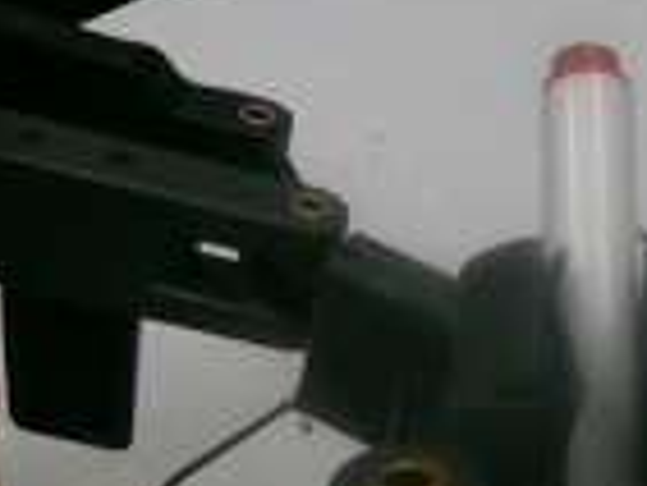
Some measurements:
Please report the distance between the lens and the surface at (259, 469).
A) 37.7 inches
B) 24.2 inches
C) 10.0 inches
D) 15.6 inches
C
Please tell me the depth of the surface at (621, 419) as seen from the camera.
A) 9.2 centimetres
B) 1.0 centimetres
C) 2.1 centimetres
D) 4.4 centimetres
A
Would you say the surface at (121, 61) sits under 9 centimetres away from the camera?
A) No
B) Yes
A
